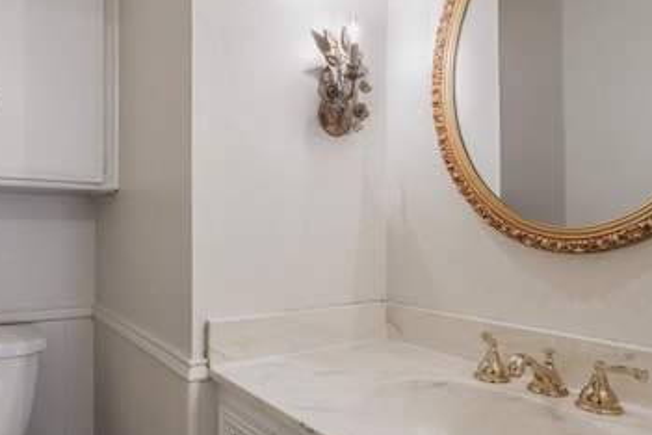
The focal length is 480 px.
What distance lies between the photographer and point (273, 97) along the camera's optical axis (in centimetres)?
127

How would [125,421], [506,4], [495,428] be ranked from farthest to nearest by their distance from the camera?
1. [125,421]
2. [506,4]
3. [495,428]

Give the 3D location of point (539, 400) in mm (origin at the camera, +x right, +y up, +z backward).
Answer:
(430, -376, -1018)

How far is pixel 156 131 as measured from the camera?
1.34m

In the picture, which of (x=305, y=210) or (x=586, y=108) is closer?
(x=586, y=108)

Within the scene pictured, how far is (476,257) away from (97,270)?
54.9 inches

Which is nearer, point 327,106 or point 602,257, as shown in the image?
point 602,257

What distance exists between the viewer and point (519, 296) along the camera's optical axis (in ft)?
3.95

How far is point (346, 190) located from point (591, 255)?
64 centimetres

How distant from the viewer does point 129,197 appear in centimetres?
153

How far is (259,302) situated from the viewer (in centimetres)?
124

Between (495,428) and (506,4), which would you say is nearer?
(495,428)

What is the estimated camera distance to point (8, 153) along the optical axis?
145 cm

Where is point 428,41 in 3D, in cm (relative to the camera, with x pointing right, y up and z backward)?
(28, 50, -143)

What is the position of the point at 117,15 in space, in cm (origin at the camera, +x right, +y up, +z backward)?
(-73, 70, -163)

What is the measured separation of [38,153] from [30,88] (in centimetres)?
21

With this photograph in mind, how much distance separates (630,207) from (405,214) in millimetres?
589

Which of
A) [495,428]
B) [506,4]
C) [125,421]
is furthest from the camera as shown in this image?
[125,421]

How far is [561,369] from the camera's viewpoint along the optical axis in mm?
1102

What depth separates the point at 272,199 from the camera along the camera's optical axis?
1.27m

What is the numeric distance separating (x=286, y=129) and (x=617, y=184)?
0.77 metres

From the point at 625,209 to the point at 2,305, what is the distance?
1.92 m

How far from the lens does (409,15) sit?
149 cm
